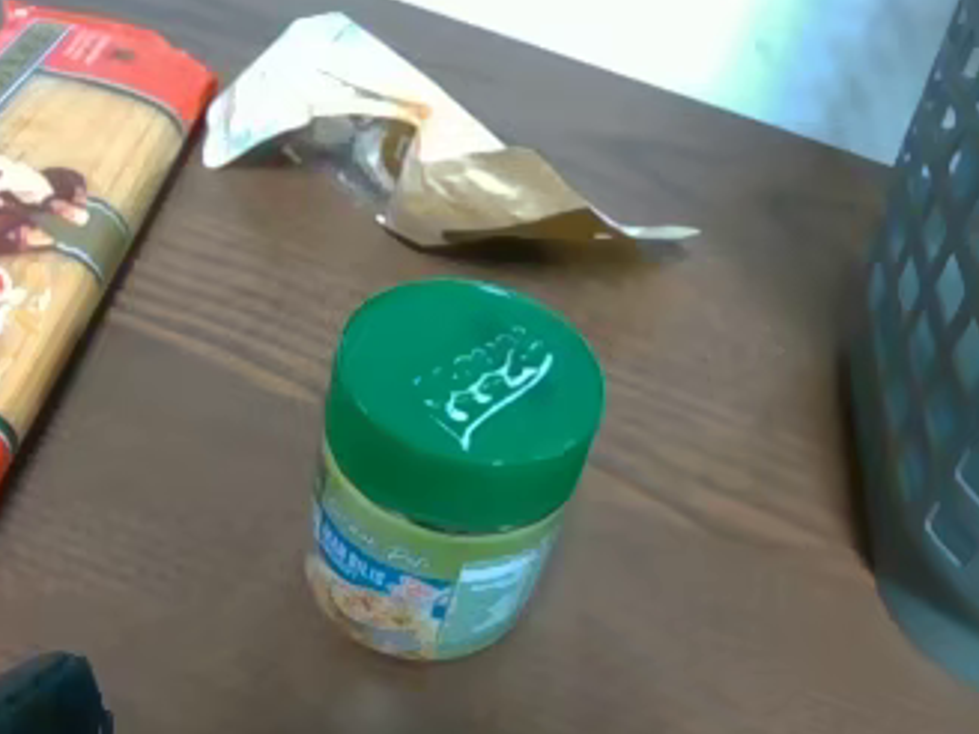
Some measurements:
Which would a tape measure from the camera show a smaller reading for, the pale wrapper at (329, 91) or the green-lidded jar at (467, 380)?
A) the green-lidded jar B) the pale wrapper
A) the green-lidded jar
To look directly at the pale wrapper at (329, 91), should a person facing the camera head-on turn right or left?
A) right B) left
A) right
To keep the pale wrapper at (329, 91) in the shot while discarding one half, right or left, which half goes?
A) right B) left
A) right
